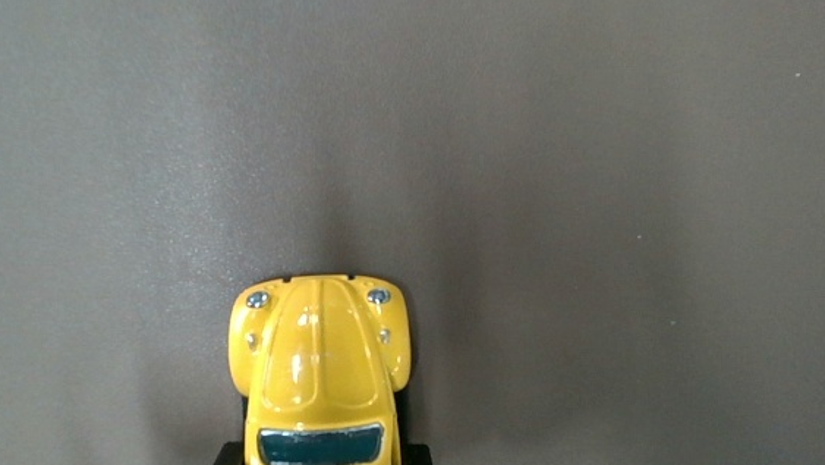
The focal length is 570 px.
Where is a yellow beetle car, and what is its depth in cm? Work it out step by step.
Position in the image: (318, 343)
Edge pixels: (245, 440), (399, 440)
Size in the image = 399 - 245 = 154 px
Real size: about 3.6 cm
Distance from the camera = focal length * real size / size in the image = 570 * 3.6 / 154 = 13.3 cm
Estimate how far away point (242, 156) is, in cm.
15.7
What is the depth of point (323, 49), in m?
0.156
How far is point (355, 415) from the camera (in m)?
0.131
